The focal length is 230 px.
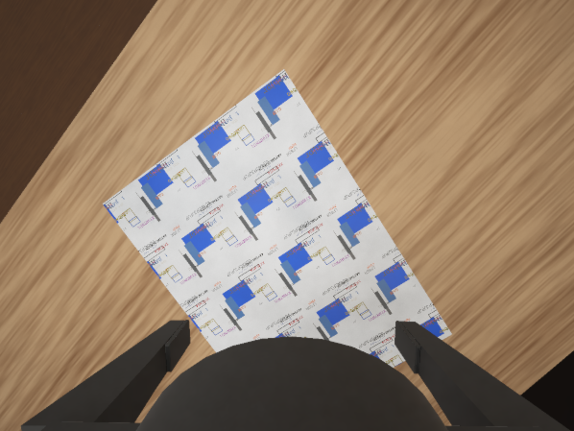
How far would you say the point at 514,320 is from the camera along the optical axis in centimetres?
22.3

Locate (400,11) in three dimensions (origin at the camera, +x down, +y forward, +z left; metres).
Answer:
(-0.171, 0.198, -0.095)

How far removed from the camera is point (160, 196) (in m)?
0.222

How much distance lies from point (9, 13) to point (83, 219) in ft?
4.838

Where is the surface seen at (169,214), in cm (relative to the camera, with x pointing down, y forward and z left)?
(-0.1, 22.3, 11.2)

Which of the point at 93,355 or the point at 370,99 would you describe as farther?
the point at 93,355

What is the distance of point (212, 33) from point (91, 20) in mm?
1247

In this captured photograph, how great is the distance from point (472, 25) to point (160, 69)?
269 mm

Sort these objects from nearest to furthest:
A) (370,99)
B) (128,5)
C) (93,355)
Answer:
1. (370,99)
2. (93,355)
3. (128,5)

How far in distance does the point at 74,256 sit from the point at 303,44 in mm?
294

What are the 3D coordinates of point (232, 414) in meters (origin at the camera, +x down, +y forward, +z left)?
(0.031, 0.035, 0.008)

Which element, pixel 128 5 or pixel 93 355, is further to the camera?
pixel 128 5

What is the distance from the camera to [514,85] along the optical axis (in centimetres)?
20.1

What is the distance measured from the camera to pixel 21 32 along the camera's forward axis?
99.5 centimetres

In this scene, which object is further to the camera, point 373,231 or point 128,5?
point 128,5

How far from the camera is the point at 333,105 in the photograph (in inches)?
8.17

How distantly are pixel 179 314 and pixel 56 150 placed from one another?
19.3 centimetres

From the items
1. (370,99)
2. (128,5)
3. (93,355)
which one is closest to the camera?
(370,99)

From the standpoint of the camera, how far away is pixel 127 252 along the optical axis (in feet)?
0.752

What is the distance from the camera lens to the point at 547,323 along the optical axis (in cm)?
22.2

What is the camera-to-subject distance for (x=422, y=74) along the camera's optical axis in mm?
202

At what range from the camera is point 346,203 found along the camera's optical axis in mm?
216

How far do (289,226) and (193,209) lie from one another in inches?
3.64
